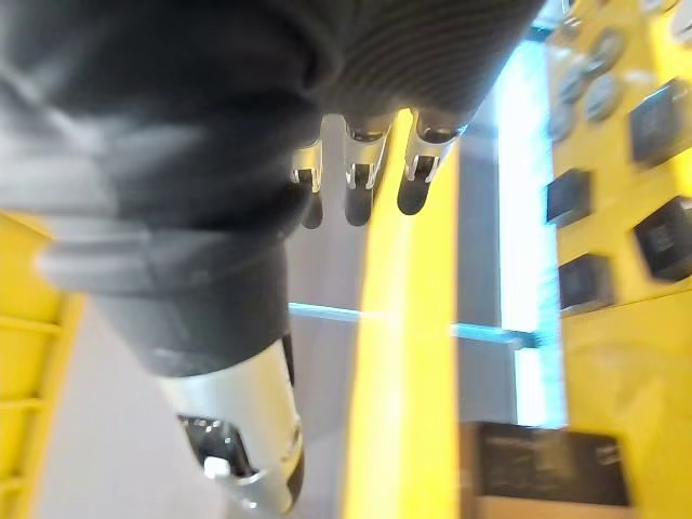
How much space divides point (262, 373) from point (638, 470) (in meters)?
0.724

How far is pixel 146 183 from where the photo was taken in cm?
5.5

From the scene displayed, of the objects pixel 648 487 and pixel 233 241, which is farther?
pixel 648 487

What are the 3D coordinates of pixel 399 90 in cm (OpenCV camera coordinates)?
(1.5, -4.1, 7.4)

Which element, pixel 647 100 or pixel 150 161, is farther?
pixel 647 100

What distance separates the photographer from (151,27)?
0.136ft

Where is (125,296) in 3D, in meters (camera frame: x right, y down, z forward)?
(-0.042, 0.005, 0.067)

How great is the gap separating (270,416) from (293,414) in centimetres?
1.3

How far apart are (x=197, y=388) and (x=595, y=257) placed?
798 mm

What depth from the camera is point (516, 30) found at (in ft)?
0.219

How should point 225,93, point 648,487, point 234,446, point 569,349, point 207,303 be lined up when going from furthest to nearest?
1. point 569,349
2. point 648,487
3. point 234,446
4. point 207,303
5. point 225,93

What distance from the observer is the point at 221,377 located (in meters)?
0.082

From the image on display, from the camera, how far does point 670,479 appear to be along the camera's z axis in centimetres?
45.9

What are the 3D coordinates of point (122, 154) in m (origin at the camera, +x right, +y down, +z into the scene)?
(-0.033, -0.018, 0.051)

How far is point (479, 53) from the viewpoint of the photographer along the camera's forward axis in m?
0.068

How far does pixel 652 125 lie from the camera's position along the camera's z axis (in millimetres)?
540

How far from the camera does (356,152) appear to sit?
0.445ft

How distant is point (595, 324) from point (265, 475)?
0.762 metres

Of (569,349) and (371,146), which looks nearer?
(371,146)

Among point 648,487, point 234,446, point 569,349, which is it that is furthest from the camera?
point 569,349

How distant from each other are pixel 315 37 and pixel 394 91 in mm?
28

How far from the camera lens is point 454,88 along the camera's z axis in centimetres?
7.6
